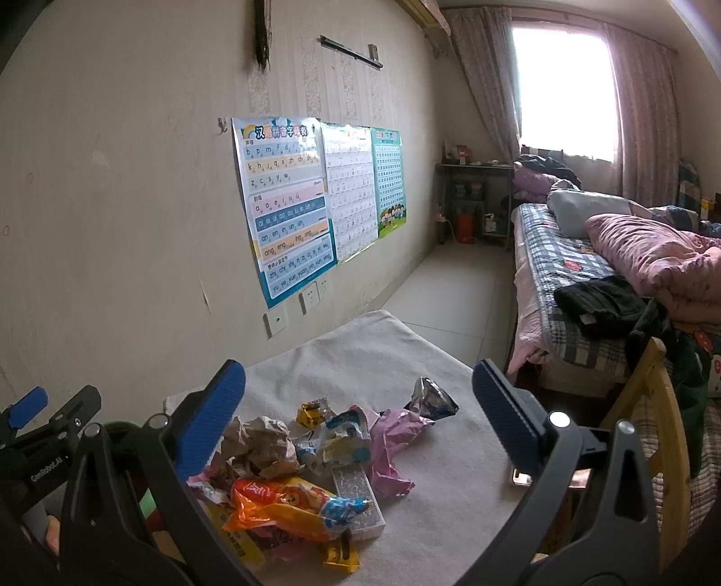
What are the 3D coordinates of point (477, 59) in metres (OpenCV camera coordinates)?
(1.097, -2.085, 1.756)

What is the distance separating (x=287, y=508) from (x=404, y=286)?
1.623 metres

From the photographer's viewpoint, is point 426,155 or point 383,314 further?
point 426,155

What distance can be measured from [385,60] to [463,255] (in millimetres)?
1560

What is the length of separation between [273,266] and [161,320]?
39.6 centimetres

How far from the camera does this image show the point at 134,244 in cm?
44.7

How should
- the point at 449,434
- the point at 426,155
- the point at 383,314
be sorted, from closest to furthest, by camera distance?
1. the point at 449,434
2. the point at 383,314
3. the point at 426,155

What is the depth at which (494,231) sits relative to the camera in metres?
2.216

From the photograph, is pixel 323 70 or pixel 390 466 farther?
pixel 323 70

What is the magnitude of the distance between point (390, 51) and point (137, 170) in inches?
61.88

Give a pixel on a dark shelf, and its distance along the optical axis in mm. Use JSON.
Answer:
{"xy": [472, 203], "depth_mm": 2279}

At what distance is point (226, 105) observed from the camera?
0.565 m

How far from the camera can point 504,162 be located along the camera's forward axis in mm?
2100

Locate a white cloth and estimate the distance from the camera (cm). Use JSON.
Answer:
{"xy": [361, 356], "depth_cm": 53.0}

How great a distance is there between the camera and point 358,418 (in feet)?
0.960

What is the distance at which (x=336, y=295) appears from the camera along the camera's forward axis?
1.163 m

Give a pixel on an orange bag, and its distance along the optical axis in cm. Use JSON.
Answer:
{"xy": [288, 504], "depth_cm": 19.5}

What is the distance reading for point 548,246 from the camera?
864 millimetres

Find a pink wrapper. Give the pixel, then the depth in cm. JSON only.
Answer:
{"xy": [392, 446], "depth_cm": 29.5}

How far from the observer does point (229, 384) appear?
0.305 ft

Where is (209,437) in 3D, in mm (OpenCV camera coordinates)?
(-50, 51, 72)
